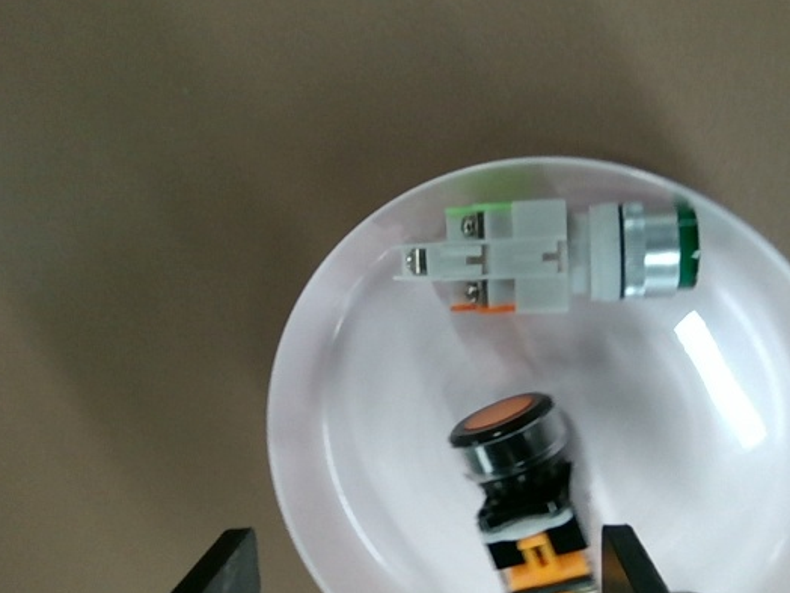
At what distance from the camera does the plate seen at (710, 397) appear?
Options: 11.3 inches | 2.9 inches | 7.2 inches | 4.5 inches
7.2 inches

The plate is on the left or the right of the end effector?
Options: left | right
right

